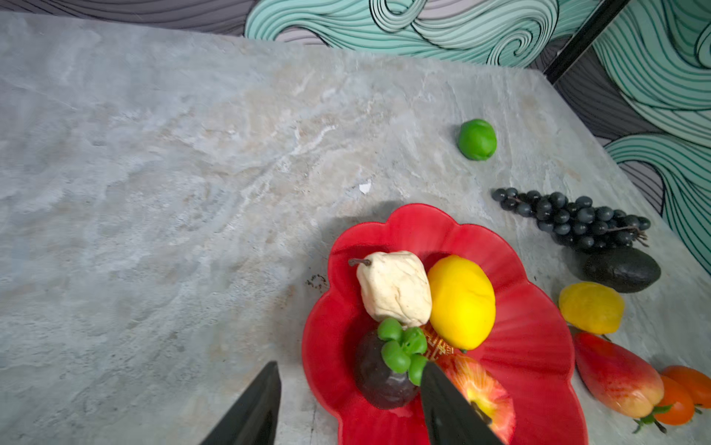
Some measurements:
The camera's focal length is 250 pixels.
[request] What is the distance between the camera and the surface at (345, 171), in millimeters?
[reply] 344 mm.
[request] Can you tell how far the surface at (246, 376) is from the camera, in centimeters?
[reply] 21.5 cm.
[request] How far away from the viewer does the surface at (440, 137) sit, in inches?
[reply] 16.6 in.
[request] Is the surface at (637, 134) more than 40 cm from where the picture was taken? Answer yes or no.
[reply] Yes.
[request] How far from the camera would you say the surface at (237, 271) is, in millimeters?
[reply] 253 mm.
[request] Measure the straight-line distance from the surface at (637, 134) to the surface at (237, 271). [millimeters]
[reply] 808 mm.
